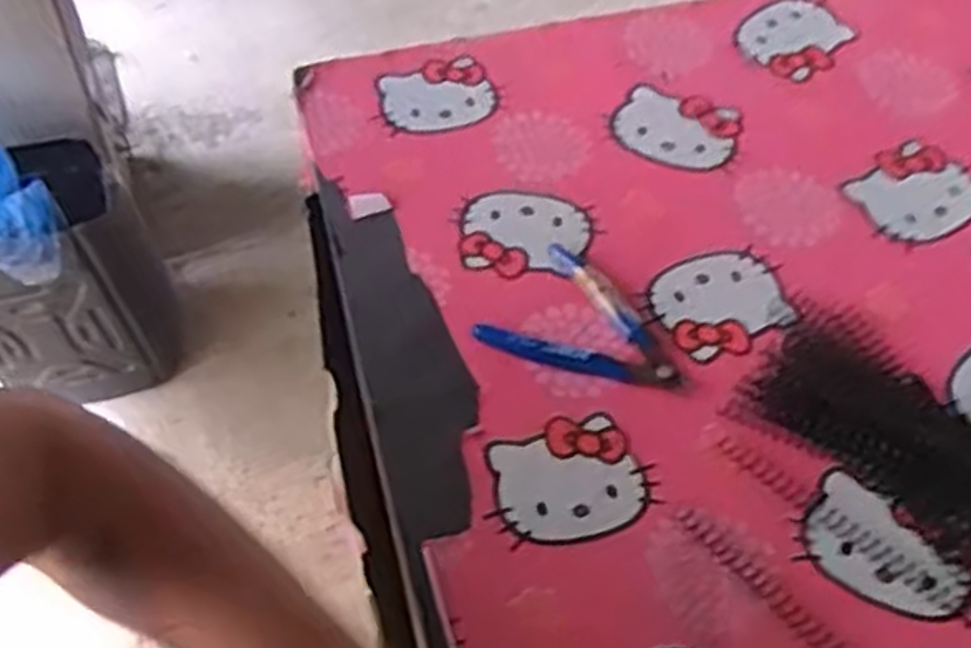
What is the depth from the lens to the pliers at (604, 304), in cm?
59.3
